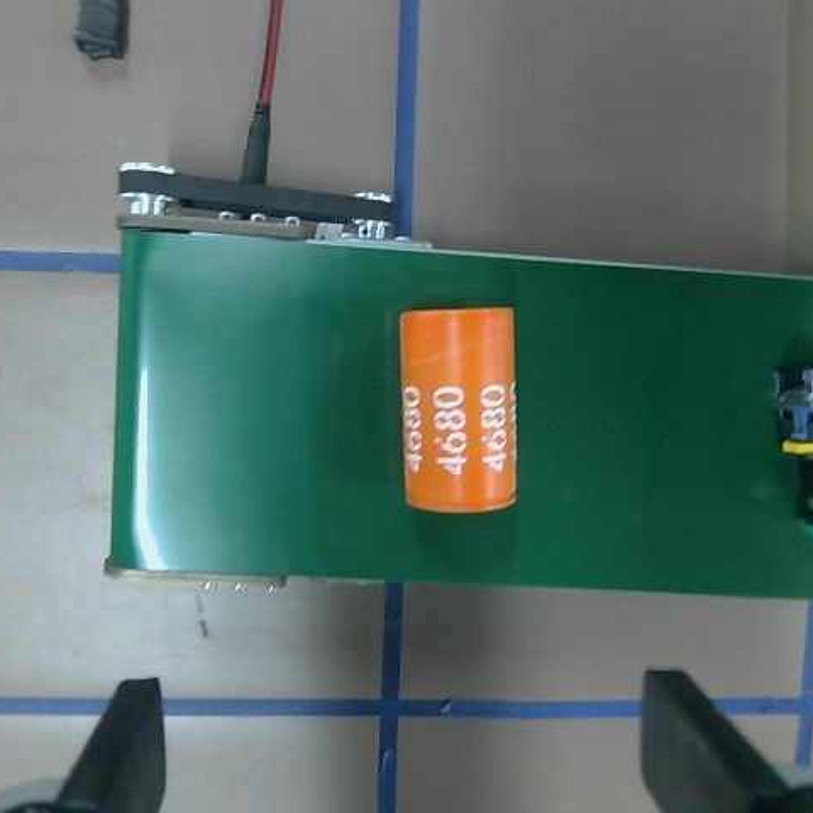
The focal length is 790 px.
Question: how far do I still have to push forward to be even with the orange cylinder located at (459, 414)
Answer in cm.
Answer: 15.7

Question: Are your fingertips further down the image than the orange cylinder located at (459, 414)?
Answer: yes

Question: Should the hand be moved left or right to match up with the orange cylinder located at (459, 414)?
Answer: right

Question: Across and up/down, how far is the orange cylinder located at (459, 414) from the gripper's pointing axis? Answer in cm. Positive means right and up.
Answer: [3.6, 3.8]

